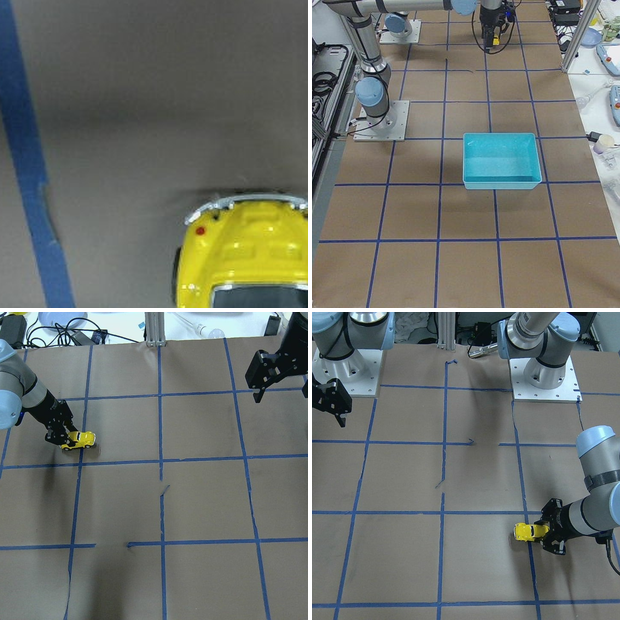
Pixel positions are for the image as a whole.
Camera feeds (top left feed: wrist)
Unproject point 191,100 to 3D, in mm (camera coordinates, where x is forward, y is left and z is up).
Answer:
(158, -11, 15)

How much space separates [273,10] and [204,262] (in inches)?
2.67

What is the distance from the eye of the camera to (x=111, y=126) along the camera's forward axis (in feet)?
0.543

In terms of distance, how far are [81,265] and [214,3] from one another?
0.093 metres

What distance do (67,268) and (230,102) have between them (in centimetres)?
7.8

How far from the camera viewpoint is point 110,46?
0.517 ft

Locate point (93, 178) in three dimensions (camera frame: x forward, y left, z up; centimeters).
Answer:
(17.3, 1.8, -0.7)

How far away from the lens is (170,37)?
15.3 cm

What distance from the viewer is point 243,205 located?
151 millimetres

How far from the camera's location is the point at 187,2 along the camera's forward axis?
149 millimetres

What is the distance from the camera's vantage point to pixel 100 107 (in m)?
0.164

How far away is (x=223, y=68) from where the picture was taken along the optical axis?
0.152 m

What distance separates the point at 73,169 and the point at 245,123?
5.4cm

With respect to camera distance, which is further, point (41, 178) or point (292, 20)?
point (41, 178)

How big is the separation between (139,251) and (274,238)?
0.053 meters

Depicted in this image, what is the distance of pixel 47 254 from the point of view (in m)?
0.186

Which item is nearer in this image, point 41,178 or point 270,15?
point 270,15

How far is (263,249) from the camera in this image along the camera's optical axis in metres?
0.140

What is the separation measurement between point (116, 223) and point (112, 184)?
1.4 cm

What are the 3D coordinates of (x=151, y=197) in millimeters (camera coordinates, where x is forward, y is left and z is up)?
(171, 1, -13)
